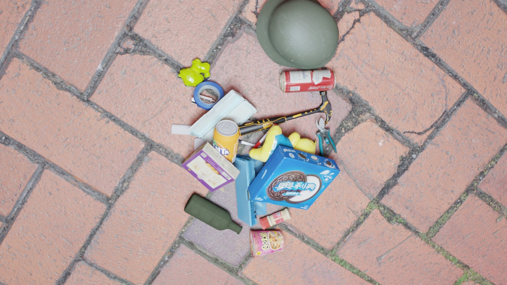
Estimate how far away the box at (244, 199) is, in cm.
123.2
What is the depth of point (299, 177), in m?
1.130
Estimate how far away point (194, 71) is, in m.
1.120
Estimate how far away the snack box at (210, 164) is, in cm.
116.1
